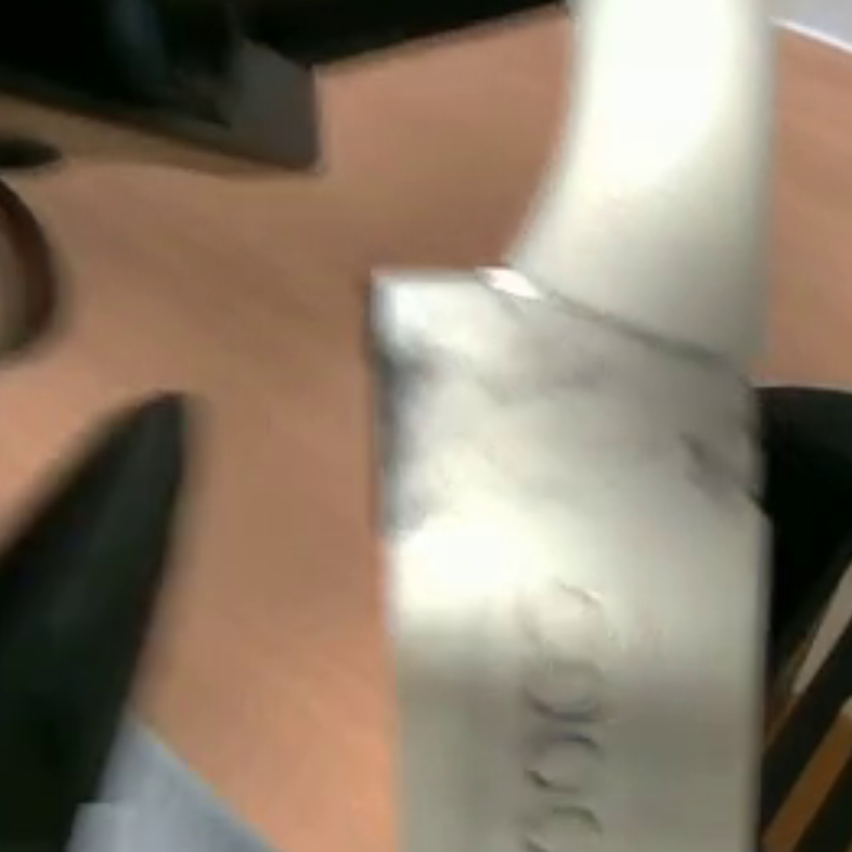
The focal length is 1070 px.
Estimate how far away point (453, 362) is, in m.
0.117
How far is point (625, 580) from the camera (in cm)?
11.5
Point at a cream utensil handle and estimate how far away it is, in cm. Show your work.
Pixel: (577, 531)
Edges: (385, 454), (755, 462)
Span in the image = sqrt((755 - 385)^2 + (462 - 454)^2) = 370 px
Real span ≈ 4.0 cm
Depth = focal length * real span / span in the image = 1070 * 4.0 / 370 = 11.6 cm
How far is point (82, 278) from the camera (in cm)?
65.1
